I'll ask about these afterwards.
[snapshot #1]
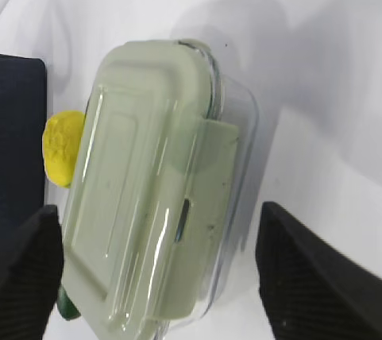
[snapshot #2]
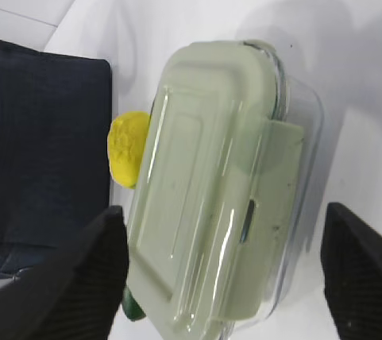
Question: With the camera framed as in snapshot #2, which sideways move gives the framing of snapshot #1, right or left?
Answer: right

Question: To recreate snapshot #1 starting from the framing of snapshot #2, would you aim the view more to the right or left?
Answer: right

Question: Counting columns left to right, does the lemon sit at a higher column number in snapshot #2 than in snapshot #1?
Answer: yes

